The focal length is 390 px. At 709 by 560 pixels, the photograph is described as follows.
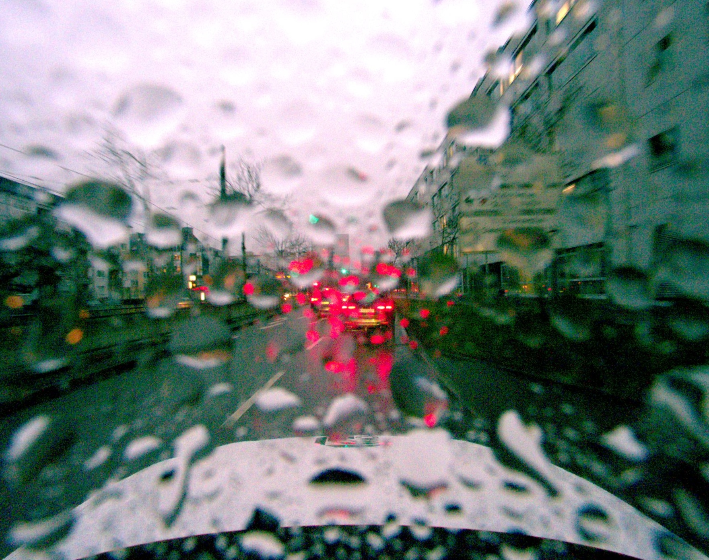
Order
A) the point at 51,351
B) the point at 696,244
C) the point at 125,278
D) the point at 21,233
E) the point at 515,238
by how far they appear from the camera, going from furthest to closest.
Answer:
the point at 125,278, the point at 21,233, the point at 696,244, the point at 515,238, the point at 51,351

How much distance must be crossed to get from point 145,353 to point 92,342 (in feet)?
3.80

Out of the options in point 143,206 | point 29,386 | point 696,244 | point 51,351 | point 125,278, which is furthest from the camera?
point 125,278

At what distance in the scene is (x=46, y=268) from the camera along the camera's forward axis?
121ft

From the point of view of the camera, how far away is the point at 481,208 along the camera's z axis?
10.1 meters

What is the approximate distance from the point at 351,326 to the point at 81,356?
7.14 metres

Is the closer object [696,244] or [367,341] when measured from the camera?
[367,341]

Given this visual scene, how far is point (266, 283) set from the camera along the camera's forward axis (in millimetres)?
26110

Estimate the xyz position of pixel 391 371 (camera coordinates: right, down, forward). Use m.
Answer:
(1.13, 2.79, 12.06)

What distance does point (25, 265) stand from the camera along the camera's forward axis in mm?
41794

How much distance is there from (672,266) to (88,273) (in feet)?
232

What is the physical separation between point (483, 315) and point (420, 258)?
7.29 meters

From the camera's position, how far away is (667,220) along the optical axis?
1536cm

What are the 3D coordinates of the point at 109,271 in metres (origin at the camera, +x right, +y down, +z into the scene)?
(-43.65, -1.51, 68.04)

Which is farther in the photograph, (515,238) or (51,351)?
(515,238)

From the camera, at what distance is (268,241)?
3757 centimetres

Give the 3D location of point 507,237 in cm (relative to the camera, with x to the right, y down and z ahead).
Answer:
(389, -106, 1010)

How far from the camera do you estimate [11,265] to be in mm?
46426

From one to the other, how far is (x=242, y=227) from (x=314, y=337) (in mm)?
13571

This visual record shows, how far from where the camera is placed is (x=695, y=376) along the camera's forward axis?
2.64m

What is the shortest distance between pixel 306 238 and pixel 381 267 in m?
26.0

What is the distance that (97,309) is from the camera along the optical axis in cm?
812

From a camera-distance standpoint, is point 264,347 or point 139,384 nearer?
point 139,384
